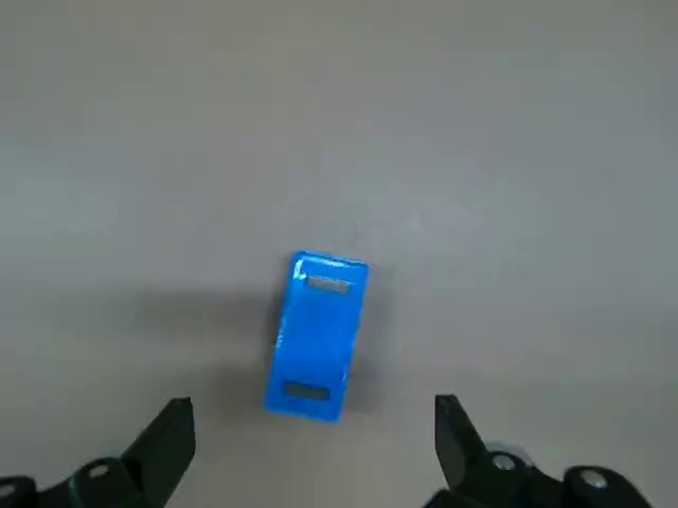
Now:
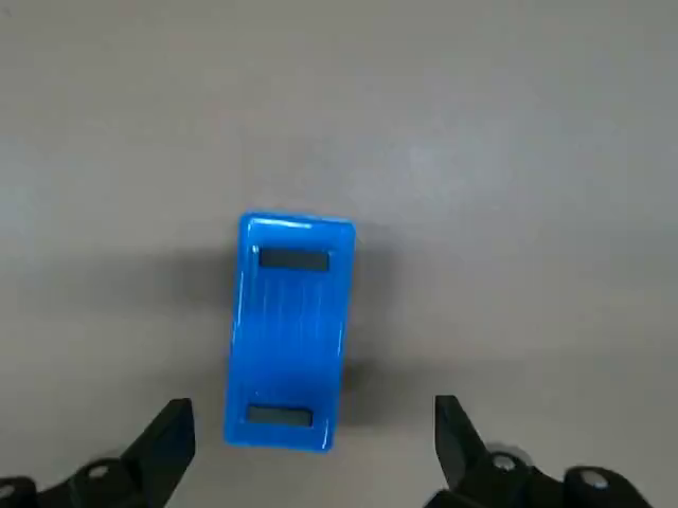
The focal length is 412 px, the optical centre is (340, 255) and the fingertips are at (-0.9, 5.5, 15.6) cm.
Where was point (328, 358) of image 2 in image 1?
[344, 355]
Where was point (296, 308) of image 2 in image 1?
[324, 319]
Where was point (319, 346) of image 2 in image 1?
[337, 346]
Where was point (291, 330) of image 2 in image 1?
[320, 334]
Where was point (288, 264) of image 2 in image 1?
[322, 289]
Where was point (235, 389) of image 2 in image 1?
[277, 371]
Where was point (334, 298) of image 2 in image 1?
[351, 315]
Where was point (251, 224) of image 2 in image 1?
[301, 259]
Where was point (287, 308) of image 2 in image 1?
[318, 319]
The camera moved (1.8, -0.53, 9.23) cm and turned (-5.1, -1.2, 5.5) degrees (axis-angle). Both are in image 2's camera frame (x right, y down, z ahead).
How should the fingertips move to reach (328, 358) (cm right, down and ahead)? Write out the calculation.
Same point in image 1: (344, 355)
Lens distortion: small
With the camera's turn undone = (344, 355) rotated by (5.1, 1.2, -5.5) degrees = (360, 316)
Parallax in y = 316 − 358 = -42 px
Pixels from centre = 316 − 255 = 61 px
Depth = (focal length × move down − pixels from centre × move ahead) ÷ parallax = (412 × (-0.53) − 61 × 9.23) ÷ (-42) = (-218.36 − 563.03) ÷ (-42) = -781.39 ÷ (-42) = 18.6 cm
Right of the camera = (x − centre x) × depth ÷ focal length = (328 − 340) × 18.6 ÷ 412 = -0.5 cm
Down from the camera = (y − centre y) × depth ÷ focal length = (358 − 255) × 18.6 ÷ 412 = 4.7 cm
Offset = (right, down, depth) − fingertips = (-0.5, 4.7, 18.6) − (-0.9, 5.5, 15.6) = (0.4, -0.8, 3.0) cm
Would the fingertips close on that exact spot? no
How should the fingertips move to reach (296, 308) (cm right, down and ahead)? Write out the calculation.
Same point in image 1: (324, 319)
Lens distortion: small
With the camera's turn undone = (324, 319) rotated by (5.1, 1.2, -5.5) degrees = (337, 283)
Parallax in x = 337 − 296 = 41 px
Pixels from centre = 337 − 340 = -3 px
Depth = (focal length × move right − pixels from centre × move ahead) ÷ parallax = (412 × 1.8 − (-3) × 9.23) ÷ 41 = (741.6 − (-27.69)) ÷ 41 = 769.29 ÷ 41 = 18.8 cm
Right of the camera = (x − centre x) × depth ÷ focal length = (296 − 340) × 18.8 ÷ 412 = -2.0 cm
Down from the camera = (y − centre y) × depth ÷ focal length = (308 − 255) × 18.8 ÷ 412 = 2.4 cm
Offset = (right, down, depth) − fingertips = (-2.0, 2.4, 18.8) − (-0.9, 5.5, 15.6) = (-1.1, -3.1, 3.2) cm
Would the fingertips close on that exact spot? no
